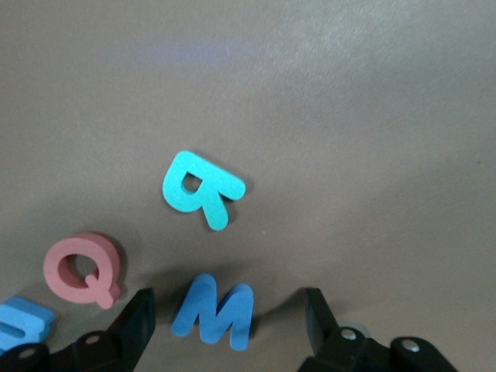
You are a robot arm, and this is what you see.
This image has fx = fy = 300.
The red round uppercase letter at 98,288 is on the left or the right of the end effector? left
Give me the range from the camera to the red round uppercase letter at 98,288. about 13.9 centimeters
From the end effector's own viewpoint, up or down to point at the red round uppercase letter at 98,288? up
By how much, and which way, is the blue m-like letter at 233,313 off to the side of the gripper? right: 0.3 centimeters
